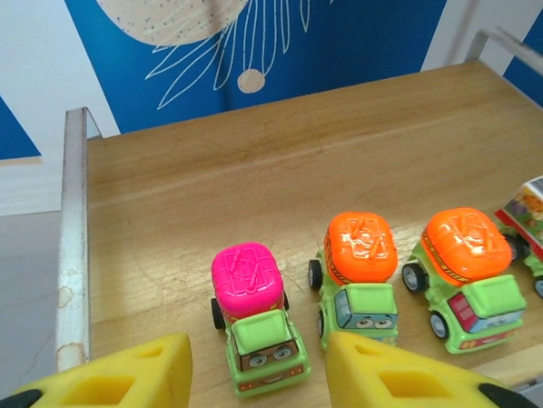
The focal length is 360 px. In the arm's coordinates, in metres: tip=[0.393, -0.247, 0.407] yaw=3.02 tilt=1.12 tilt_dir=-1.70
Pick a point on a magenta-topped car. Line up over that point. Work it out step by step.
Magenta-topped car: pixel (257, 318)
Spot straight below the gripper: (258, 389)
Error right in the picture ≈ 0.000 m
Error up in the picture ≈ 0.018 m
Picture right, in the arm's axes = (cos(yaw), sin(yaw)) = (cos(3.02), sin(3.02)) = (-0.993, 0.121)
Picture up, in the arm's axes = (-sin(yaw), cos(yaw)) = (-0.121, -0.993)
Move = error right × picture right + error up × picture up = 0.000 × (-0.993, 0.121) + 0.018 × (-0.121, -0.993) = (-0.002, -0.018) m
New position = tip + move = (0.393, -0.247) + (-0.002, -0.018) = (0.391, -0.265) m
Length of the move = √((-0.002)² + (-0.018)²) = 0.018 m
Lined up before the move (within 0.02 m)? 0.018 < 0.02, so yes
